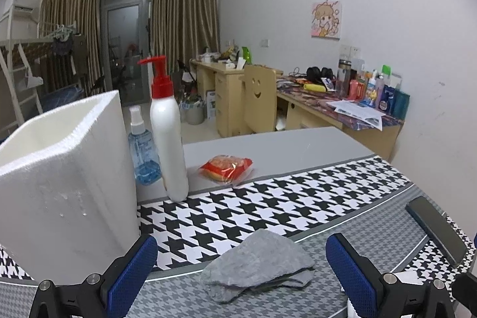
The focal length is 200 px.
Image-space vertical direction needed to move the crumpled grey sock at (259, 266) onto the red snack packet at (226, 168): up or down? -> up
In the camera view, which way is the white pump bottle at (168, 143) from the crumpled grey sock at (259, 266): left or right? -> left
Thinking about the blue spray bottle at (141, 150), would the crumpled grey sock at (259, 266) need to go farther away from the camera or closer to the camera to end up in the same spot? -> farther
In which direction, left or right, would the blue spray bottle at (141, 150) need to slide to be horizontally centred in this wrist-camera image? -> right
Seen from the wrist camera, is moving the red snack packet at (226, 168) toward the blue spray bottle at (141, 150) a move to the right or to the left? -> left
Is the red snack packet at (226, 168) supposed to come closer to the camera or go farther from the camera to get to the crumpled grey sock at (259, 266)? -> closer
